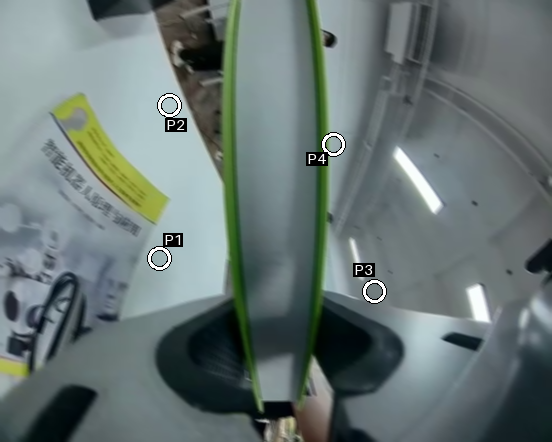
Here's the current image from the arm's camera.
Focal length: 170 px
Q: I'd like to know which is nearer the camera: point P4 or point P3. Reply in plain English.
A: Point P4, I think.
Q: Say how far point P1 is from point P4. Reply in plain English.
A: Looks like 399 centimetres.
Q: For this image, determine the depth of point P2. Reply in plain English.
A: It's about 27 centimetres away.
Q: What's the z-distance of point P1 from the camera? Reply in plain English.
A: About 27 centimetres from the camera.
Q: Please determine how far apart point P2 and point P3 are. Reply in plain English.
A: approx 607 centimetres
